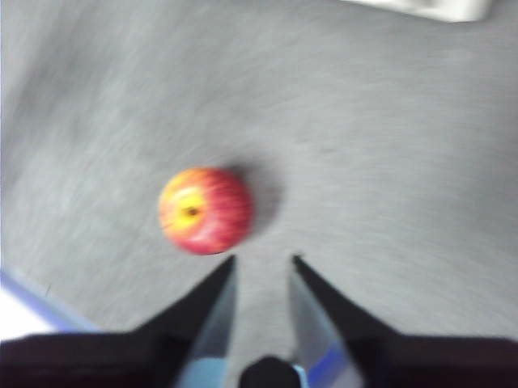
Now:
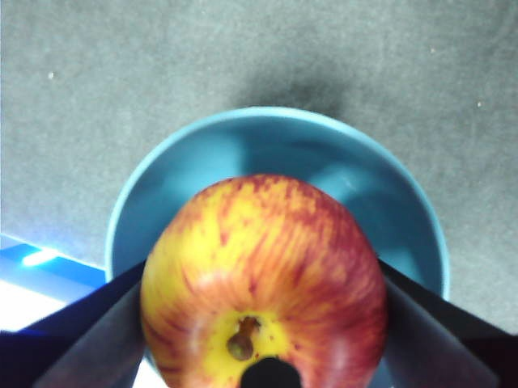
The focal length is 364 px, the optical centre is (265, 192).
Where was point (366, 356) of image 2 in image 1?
moved
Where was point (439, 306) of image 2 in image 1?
on the gripper
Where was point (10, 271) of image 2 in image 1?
out of view
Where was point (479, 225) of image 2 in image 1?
out of view
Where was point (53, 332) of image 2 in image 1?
on the gripper
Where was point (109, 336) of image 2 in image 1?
on the gripper
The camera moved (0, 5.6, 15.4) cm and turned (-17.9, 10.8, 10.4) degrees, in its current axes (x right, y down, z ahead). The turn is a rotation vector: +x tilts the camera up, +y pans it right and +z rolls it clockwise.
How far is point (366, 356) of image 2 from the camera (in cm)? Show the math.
In image 1: it moved, so can't triangulate
Estimated depth ≈ 8.8 cm
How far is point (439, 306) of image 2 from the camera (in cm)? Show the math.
In image 1: it moves with the camera, so can't triangulate
Estimated depth ≈ 9.3 cm
